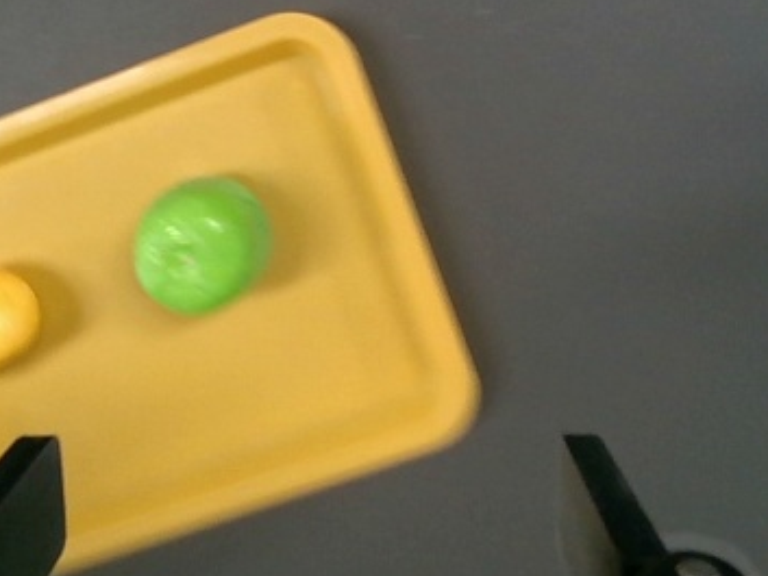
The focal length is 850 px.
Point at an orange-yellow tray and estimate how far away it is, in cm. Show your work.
Location: (331, 377)
Endpoints: (64, 95), (222, 518)
Size in pixels = √((222 - 64)² + (518 - 95)²) = 452 px
Physical size ≈ 26.2 cm
Depth = focal length · physical size / size in pixels = 850 · 26.2 / 452 = 49.3 cm
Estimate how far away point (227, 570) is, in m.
0.52
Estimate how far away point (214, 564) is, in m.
0.52
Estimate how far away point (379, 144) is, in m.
0.46
